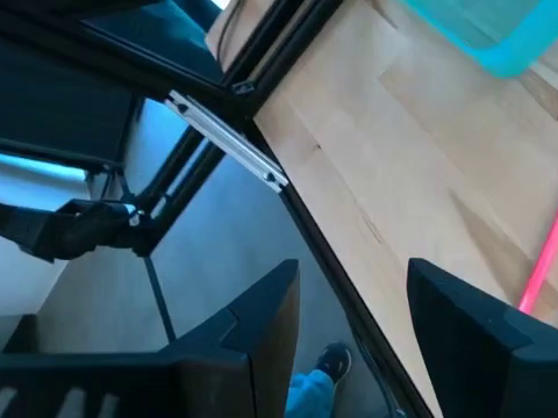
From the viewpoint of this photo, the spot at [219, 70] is 50 cm away.
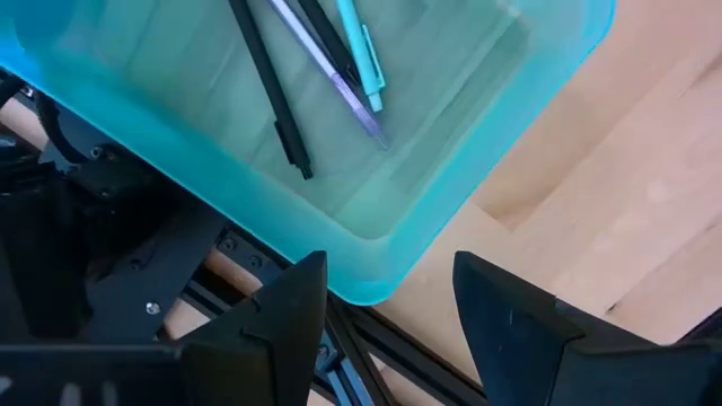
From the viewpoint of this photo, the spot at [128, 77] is 24 cm away.
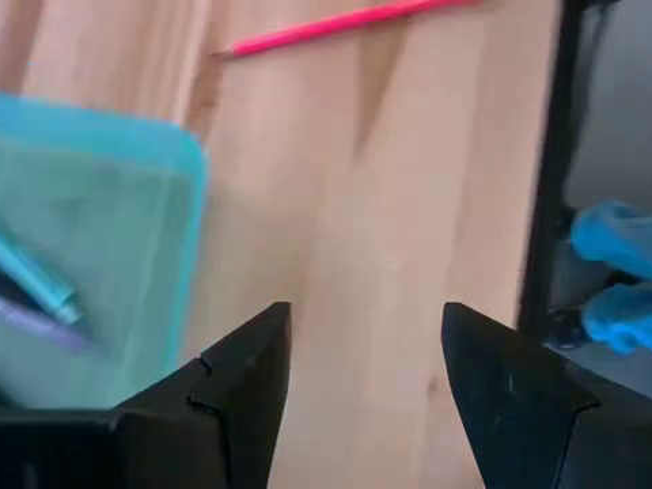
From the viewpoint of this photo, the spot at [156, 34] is 26 cm away.
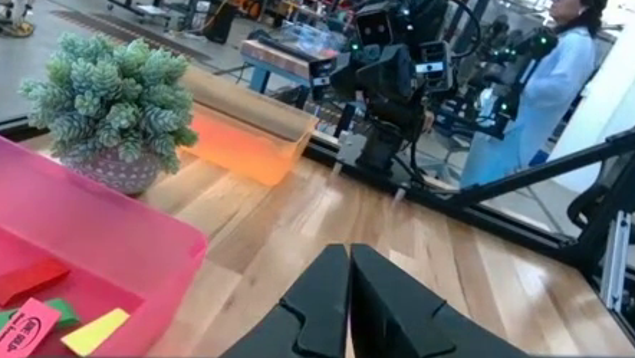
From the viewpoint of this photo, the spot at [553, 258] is 75 cm away.
